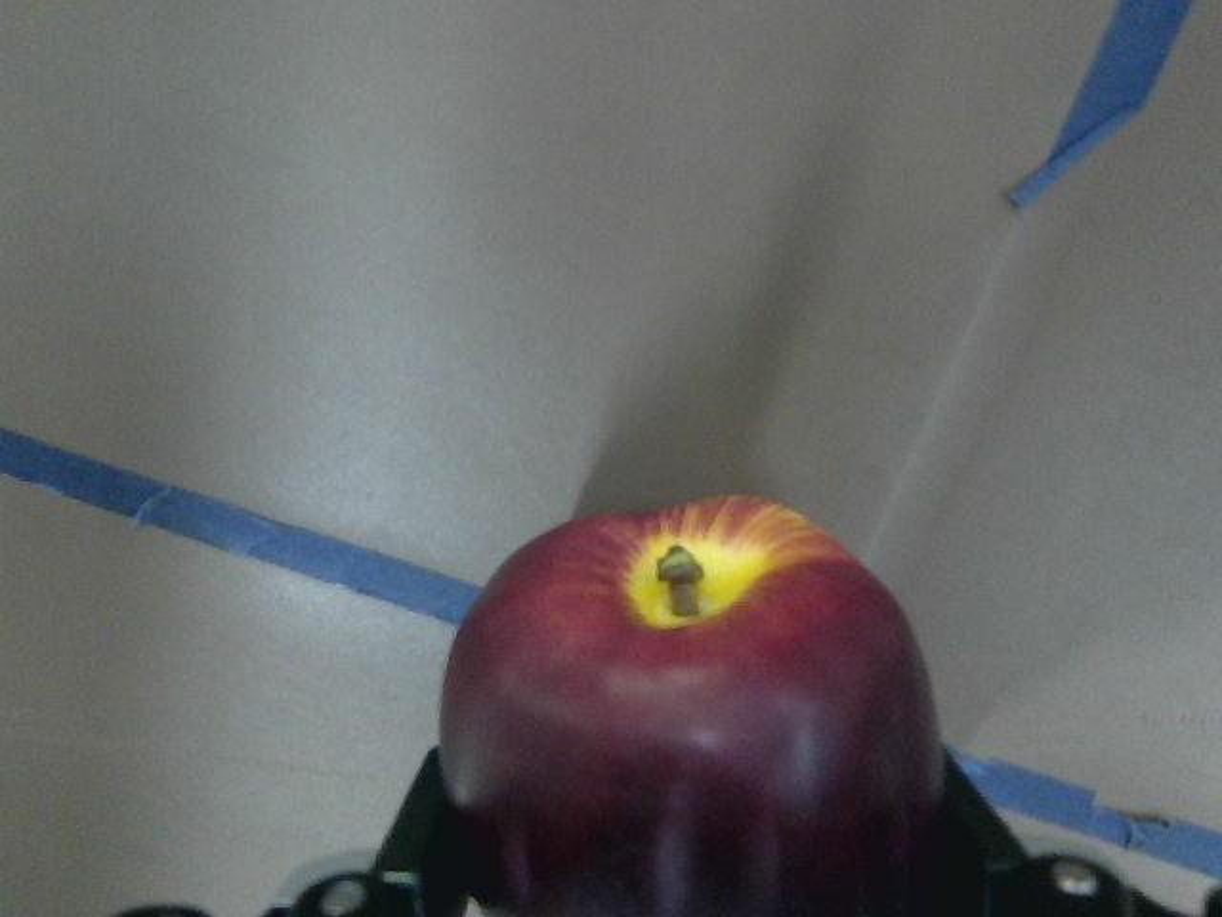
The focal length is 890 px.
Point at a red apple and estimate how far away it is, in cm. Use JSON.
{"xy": [694, 730], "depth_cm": 11.1}
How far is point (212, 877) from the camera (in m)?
0.205
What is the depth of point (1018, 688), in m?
0.164
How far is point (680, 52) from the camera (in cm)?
13.8
